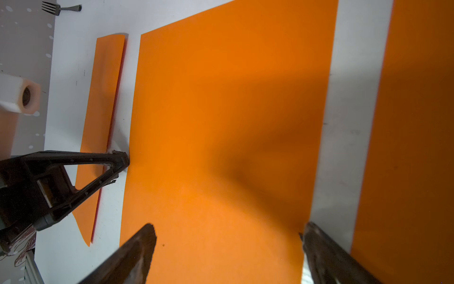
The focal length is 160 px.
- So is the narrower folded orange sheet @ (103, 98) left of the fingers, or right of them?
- I'd say left.
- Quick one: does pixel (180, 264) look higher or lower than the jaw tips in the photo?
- In the photo, pixel (180, 264) appears lower than the jaw tips.
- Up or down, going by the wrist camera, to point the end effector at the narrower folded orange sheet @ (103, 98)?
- Up from the camera's view.
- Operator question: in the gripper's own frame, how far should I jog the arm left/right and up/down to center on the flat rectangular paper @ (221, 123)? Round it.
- Go 0.01 m to the left and 0.04 m up.
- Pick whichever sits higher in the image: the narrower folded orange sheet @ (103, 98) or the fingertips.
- In the image, the narrower folded orange sheet @ (103, 98) appears higher than the fingertips.
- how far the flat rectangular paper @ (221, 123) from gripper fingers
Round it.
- It measures 0.07 m.
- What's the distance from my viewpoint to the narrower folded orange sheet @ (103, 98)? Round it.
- 0.24 m from the camera.
